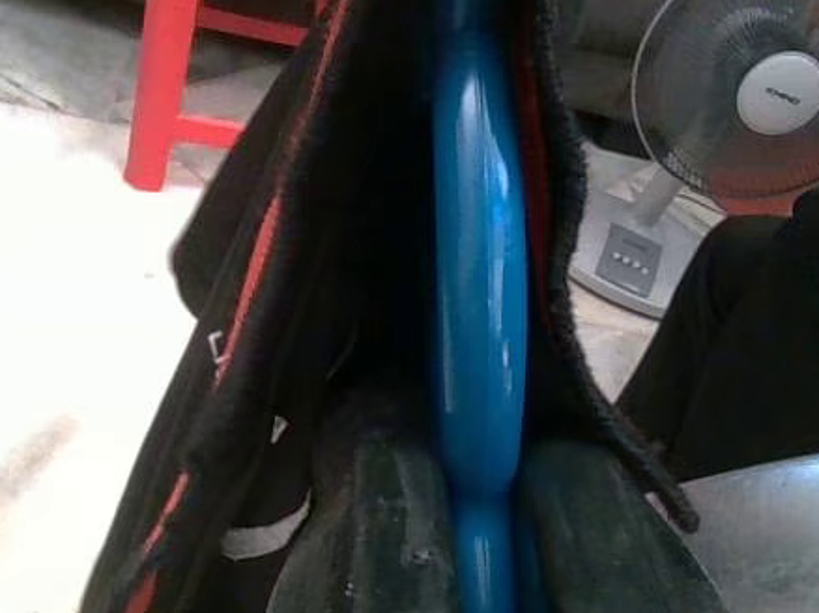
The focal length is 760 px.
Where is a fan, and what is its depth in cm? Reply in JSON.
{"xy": [767, 85], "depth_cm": 98.4}
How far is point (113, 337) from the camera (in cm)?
94.8
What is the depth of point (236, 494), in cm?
8.8
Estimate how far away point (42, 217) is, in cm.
103.5
